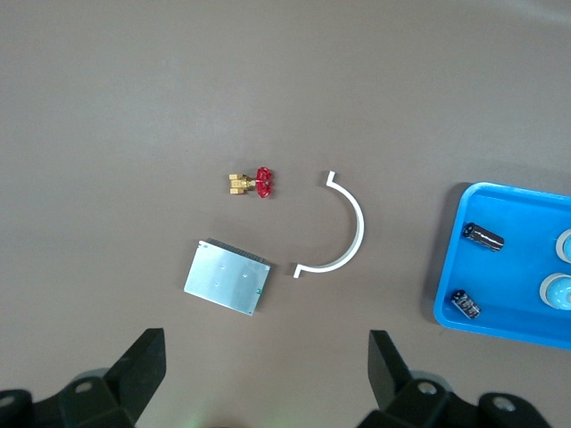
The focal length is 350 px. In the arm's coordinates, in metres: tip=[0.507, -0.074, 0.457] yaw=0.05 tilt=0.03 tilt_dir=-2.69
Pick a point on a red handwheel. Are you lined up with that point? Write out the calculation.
Red handwheel: pixel (264, 183)
Going straight down, the gripper lands at: (290, 226)
Gap right in the image ≈ -0.041 m
Gap up in the image ≈ 0.078 m
Image right, in the arm's axes = (cos(yaw), sin(yaw)) = (cos(0.05), sin(0.05)) = (0.999, 0.050)
Image up, in the arm's axes = (-sin(yaw), cos(yaw)) = (-0.050, 0.999)
Move = gap right × image right + gap up × image up = -0.041 × (0.999, 0.050) + 0.078 × (-0.050, 0.999) = (-0.045, 0.076) m
Goal = tip + move = (0.507, -0.074) + (-0.045, 0.076) = (0.462, 0.002) m
Length of the move = √((-0.045)² + 0.076²) = 0.088 m
Lined up (within 0.02 m)? 0.088 ≥ 0.02, so no
